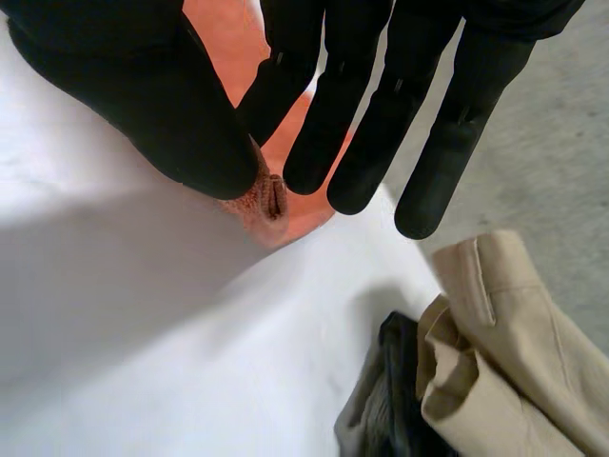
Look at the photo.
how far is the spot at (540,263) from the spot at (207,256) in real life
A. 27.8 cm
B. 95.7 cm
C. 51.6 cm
C. 51.6 cm

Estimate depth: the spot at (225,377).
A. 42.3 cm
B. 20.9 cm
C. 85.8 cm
B. 20.9 cm

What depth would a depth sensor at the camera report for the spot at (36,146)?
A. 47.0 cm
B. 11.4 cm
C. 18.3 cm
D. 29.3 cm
C. 18.3 cm

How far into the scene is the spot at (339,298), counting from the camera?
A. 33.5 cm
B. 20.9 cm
A. 33.5 cm

